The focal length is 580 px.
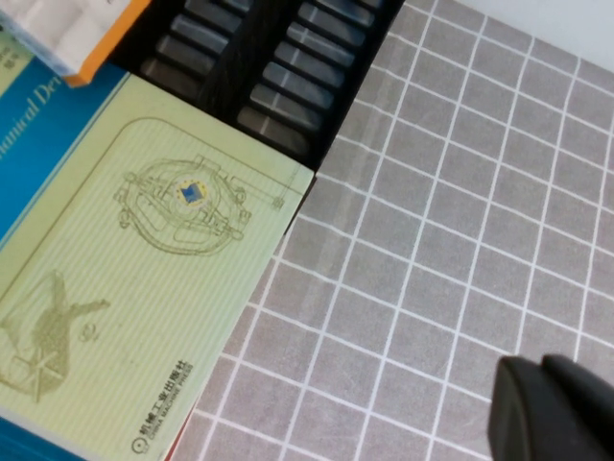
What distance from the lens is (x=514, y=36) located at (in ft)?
1.731

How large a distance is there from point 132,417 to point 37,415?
0.124 ft

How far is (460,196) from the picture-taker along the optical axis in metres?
0.462

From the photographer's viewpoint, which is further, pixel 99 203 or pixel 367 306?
pixel 367 306

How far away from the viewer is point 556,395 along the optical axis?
0.097m

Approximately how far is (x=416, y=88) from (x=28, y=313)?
353 mm

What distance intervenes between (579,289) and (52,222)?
0.383 m

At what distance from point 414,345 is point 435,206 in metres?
0.111

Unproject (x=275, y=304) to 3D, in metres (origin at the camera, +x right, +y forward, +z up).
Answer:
(-0.020, 0.397, -0.042)

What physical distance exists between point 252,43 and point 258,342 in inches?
7.82

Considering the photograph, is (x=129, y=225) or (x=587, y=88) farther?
(x=587, y=88)

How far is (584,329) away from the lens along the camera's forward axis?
1.467ft

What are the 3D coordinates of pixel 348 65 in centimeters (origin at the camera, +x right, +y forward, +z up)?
(3.5, 47.5, 14.4)

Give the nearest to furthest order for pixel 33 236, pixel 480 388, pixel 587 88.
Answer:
pixel 33 236 < pixel 480 388 < pixel 587 88

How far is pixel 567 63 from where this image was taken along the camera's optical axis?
1.743ft

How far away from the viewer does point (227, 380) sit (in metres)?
0.374

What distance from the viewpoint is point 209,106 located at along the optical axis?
363 mm

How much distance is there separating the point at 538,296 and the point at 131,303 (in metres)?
0.315

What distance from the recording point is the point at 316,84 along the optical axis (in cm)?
46.1

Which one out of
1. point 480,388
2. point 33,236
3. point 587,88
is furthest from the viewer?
point 587,88

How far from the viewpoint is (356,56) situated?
0.479 m

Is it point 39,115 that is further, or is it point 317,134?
point 317,134

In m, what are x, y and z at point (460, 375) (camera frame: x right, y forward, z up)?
(0.109, 0.412, -0.093)
